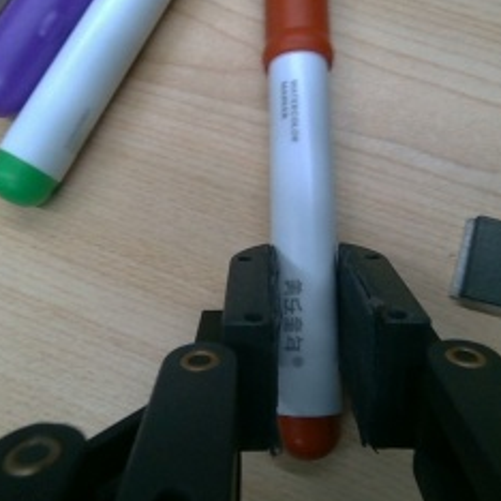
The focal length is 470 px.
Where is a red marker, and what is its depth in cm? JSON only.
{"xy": [296, 50], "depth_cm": 9.5}
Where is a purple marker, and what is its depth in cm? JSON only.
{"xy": [22, 41], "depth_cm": 11.2}
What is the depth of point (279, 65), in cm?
9.7
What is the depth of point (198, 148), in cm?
12.1
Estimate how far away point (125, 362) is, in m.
0.11
